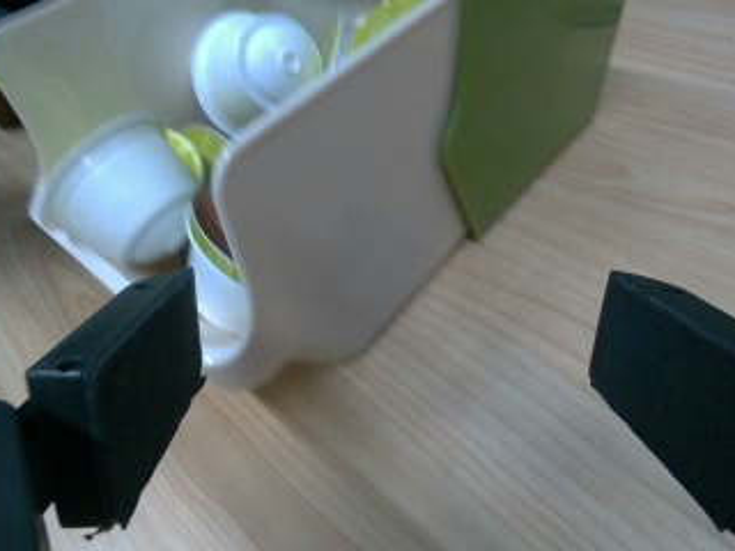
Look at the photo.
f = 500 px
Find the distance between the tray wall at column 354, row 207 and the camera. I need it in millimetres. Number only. 147
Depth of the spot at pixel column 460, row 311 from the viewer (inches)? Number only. 8.1
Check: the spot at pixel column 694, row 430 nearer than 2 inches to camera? No
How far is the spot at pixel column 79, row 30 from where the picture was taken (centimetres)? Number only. 18.1
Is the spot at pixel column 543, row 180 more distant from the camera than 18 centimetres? Yes
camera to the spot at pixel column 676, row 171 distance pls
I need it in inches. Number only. 9.7
